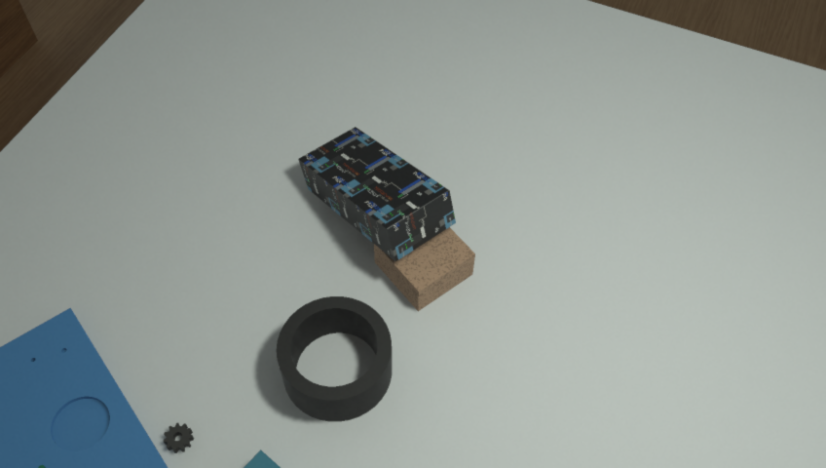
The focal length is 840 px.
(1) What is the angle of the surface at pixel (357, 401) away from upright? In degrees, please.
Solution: 0
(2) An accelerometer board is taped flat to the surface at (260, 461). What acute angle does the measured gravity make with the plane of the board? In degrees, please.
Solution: 89
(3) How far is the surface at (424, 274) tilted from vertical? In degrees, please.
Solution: 90
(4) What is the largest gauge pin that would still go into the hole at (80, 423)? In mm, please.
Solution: 50
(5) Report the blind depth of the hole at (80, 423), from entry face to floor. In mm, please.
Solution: 5
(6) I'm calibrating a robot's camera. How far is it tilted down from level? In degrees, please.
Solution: 56
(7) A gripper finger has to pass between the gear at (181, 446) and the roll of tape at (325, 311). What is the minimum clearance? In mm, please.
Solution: 88
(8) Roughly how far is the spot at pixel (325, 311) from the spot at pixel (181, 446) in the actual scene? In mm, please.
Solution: 169
